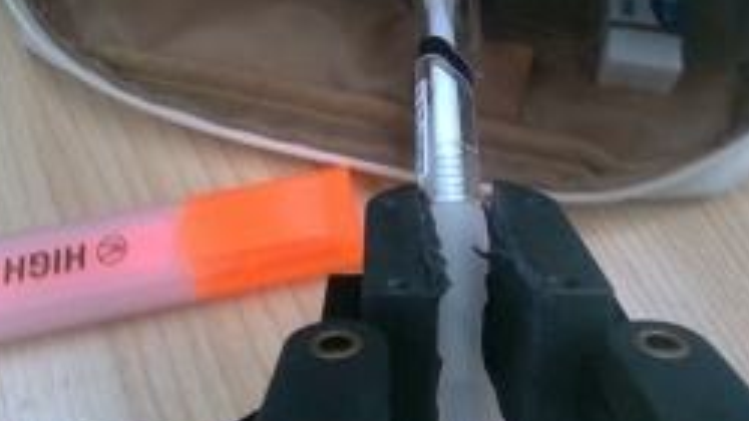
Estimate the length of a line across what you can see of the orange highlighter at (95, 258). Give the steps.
Actual span ≈ 2.3 cm
Edges: (88, 221), (108, 318)
Span in pixels = √((108 − 88)² + (318 − 221)²) = 99 px
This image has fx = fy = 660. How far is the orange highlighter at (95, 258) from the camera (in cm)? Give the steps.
Distance from the camera = focal length × actual span ÷ span in pixels = 660 × 2.3 ÷ 99 = 15.3 cm
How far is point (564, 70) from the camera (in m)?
0.162
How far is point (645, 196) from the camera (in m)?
0.158
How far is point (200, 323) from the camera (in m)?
0.153
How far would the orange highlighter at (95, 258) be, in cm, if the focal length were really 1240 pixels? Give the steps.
Distance from the camera = focal length × actual span ÷ span in pixels = 1240 × 2.3 ÷ 99 = 28.8 cm
